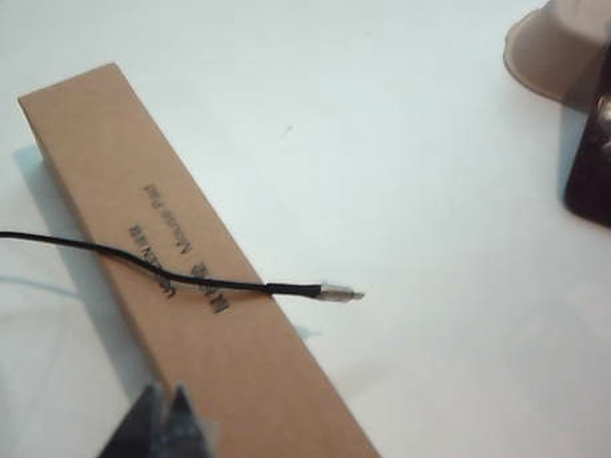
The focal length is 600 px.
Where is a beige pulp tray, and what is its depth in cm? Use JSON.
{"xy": [566, 47], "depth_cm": 45.5}
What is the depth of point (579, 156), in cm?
41.4
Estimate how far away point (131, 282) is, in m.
0.305
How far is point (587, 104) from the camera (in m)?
0.465
